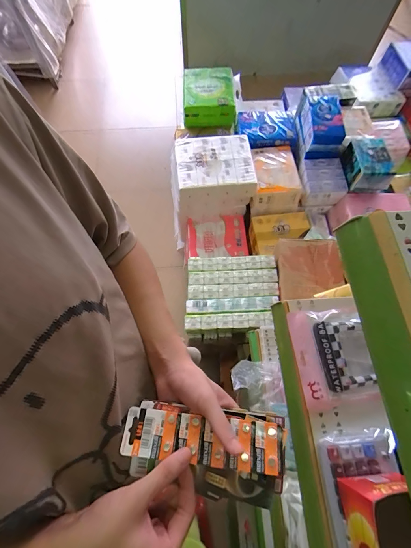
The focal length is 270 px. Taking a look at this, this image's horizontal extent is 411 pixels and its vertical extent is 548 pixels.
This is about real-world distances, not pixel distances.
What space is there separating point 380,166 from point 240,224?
63.8cm

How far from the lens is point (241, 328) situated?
922mm

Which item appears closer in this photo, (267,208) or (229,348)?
(229,348)

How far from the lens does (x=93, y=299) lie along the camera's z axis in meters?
0.264

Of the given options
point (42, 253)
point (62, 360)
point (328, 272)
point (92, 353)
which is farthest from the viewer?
point (328, 272)

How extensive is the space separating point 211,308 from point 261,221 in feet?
1.894

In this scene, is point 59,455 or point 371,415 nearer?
point 59,455

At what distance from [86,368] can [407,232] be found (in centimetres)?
32.1

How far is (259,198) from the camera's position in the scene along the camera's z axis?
1270mm

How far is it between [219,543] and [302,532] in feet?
2.779

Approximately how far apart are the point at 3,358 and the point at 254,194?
3.913ft

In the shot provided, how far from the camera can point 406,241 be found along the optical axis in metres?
0.234

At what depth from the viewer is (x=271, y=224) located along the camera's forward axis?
130.0 centimetres

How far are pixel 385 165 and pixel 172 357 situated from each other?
1.244m

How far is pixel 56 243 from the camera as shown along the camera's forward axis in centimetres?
23.1

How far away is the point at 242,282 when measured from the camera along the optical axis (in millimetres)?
992

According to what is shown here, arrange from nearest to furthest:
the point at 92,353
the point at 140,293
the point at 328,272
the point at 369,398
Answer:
the point at 92,353
the point at 140,293
the point at 369,398
the point at 328,272

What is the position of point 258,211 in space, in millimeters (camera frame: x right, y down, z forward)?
(268, -312, 1363)

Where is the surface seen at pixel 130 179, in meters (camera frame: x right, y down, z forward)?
(-0.555, -0.704, 2.015)

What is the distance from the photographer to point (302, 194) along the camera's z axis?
132.3 cm

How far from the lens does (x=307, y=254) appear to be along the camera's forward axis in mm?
992

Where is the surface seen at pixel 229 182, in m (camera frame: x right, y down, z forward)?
(0.105, -0.395, 1.174)

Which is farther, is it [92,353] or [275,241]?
[275,241]
